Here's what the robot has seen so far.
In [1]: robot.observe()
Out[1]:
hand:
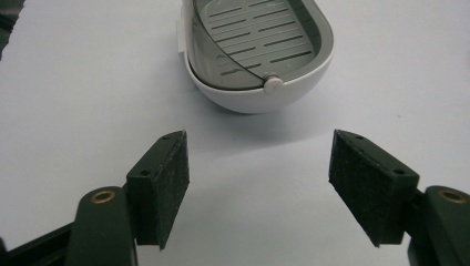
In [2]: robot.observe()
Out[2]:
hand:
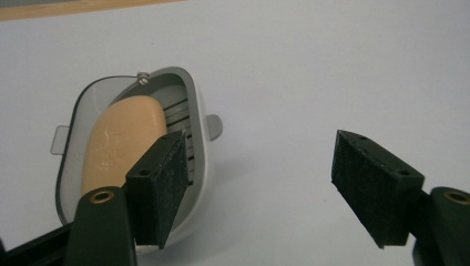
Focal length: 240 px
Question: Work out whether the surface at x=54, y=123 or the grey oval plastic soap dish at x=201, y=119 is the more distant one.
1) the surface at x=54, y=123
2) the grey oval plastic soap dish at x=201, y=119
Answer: 1)

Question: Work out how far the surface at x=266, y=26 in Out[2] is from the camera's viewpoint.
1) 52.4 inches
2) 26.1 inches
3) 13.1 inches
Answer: 3)

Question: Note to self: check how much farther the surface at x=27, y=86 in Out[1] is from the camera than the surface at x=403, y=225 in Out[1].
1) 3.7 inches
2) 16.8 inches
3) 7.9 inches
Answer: 1)

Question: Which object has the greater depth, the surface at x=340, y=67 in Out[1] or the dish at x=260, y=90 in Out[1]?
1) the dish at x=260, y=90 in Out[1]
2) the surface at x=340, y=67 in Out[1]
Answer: 2)

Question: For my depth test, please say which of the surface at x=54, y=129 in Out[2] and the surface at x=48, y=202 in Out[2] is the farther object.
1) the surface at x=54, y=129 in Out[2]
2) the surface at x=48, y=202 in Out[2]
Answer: 1)

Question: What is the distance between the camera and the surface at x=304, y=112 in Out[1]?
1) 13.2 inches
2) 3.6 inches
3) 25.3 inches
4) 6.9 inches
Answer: 4)

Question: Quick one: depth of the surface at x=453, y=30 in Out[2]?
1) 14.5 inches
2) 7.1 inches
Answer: 1)

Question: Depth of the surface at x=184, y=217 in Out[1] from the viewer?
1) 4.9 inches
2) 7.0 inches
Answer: 1)

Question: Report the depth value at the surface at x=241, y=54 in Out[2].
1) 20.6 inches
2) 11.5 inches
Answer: 2)

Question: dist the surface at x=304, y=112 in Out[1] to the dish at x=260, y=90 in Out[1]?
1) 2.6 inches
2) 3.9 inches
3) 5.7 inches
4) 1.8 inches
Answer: 1)

